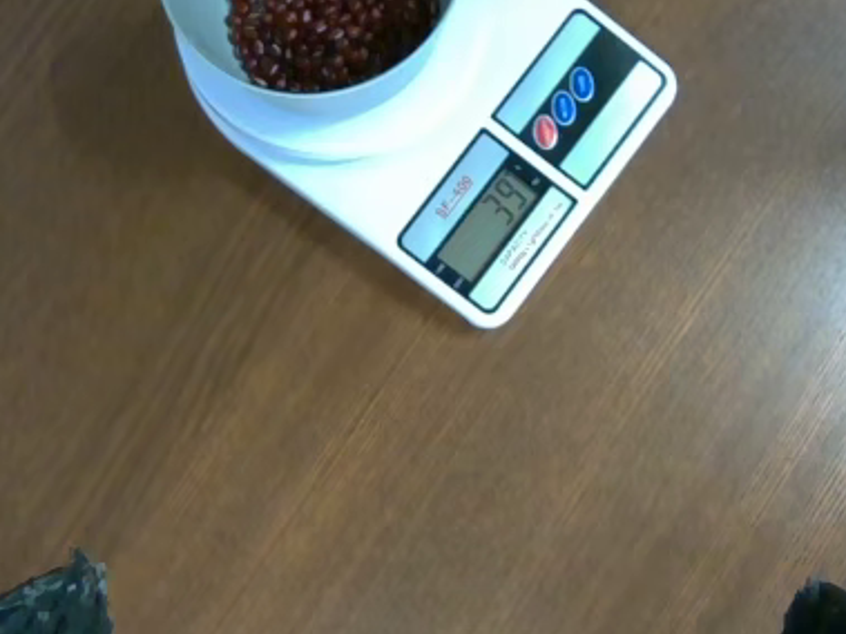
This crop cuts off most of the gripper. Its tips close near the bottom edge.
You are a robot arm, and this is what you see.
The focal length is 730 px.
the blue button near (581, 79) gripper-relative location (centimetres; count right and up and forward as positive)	[6, 4, 29]
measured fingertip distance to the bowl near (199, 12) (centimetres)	29
